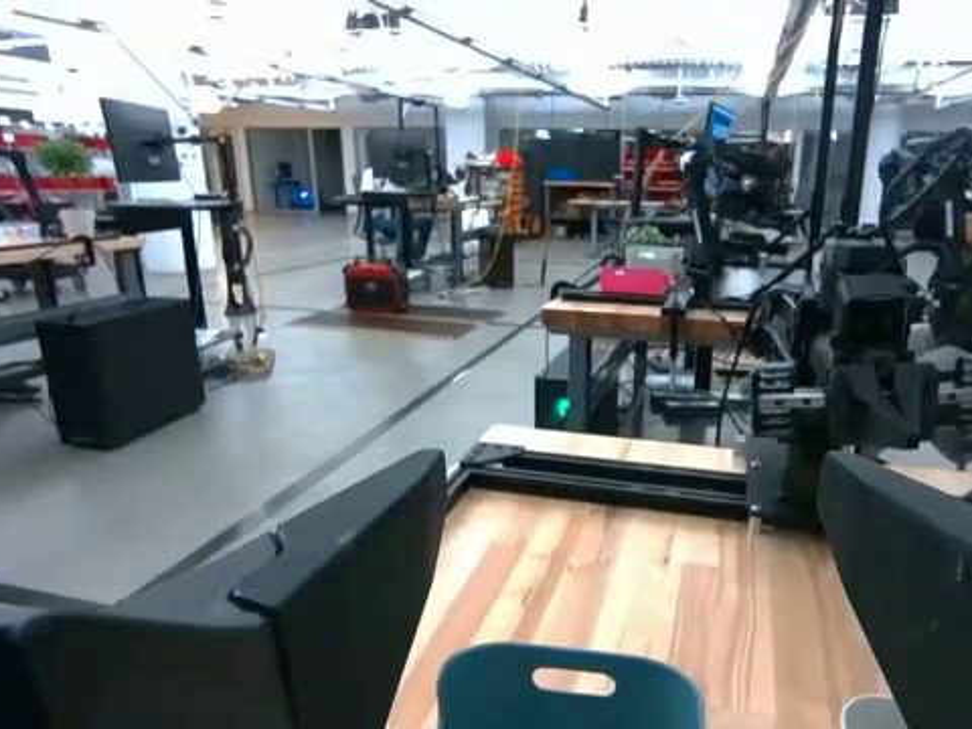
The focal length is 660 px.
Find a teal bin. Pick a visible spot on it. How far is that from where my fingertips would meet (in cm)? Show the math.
Where the fingertips would meet: at (648, 484), depth ≈ 11.0 cm
Teal bin: at (491, 697), depth ≈ 37.8 cm
Ahead = object depth − fingertip depth = 37.8 − 11.0 = 26.8 cm
Right of the fingertips ≈ -6.6 cm
Down from the fingertips ≈ 17.1 cm
Distance = √(ahead² + right² + down²) = √(26.8² + (-6.6)² + 17.1²) = 32.5 cm
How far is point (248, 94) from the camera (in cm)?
511.7
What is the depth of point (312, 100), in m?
5.260
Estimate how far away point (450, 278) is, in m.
5.874
